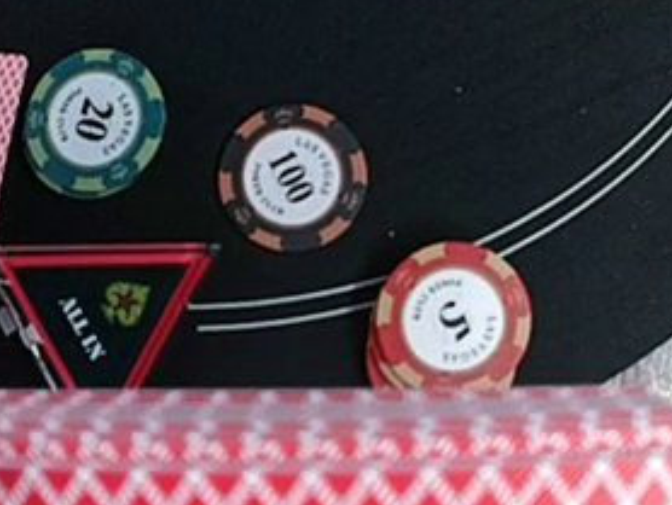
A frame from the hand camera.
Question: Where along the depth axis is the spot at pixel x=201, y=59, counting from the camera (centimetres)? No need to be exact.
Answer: ~23 cm

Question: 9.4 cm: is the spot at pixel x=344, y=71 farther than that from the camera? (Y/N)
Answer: Y

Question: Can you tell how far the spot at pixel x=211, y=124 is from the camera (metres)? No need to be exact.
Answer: ~0.23 m

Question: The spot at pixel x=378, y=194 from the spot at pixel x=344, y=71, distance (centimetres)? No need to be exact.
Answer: ~4 cm

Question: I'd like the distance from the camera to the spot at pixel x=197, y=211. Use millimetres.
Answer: ~226 mm

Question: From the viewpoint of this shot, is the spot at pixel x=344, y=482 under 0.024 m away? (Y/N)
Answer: N

